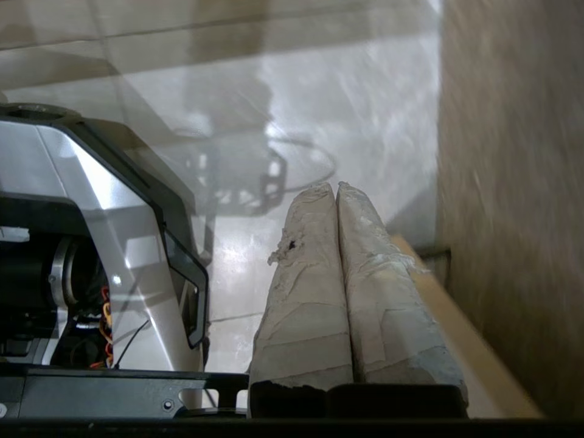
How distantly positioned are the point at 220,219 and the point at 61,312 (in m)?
0.301

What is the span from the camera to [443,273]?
793 mm

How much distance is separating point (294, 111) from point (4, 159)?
0.423 metres

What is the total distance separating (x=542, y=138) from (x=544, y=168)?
37 millimetres

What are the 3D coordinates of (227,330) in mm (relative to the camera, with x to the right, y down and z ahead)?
(-136, 238, 841)

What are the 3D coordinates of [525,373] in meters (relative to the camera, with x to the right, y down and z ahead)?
(0.342, 0.227, 0.565)

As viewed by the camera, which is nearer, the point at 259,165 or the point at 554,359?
the point at 554,359

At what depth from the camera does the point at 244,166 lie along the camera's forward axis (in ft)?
2.366

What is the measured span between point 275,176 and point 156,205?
0.253m

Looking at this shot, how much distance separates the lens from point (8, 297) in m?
0.583

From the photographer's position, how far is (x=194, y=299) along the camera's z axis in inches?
27.19

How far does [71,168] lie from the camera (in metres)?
0.470

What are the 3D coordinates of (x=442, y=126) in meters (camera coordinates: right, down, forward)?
(0.275, -0.168, 0.713)

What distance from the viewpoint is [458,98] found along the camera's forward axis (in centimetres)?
64.6

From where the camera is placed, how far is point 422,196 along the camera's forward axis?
0.782m

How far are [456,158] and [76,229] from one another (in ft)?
1.979

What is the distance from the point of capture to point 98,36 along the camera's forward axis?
0.613 metres

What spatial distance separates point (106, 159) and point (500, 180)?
1.758 ft

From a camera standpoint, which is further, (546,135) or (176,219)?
(176,219)

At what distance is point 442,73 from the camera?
67.7cm
